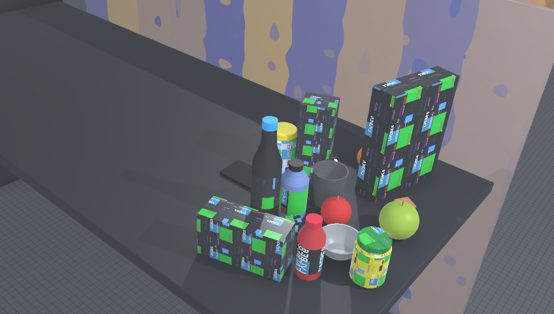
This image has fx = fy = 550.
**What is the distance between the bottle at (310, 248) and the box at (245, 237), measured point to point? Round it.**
around 12cm

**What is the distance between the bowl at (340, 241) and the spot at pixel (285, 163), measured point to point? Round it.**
around 25cm

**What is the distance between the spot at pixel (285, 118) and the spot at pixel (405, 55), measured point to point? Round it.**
around 37cm

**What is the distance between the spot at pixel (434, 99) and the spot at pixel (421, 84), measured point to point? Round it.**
around 5cm

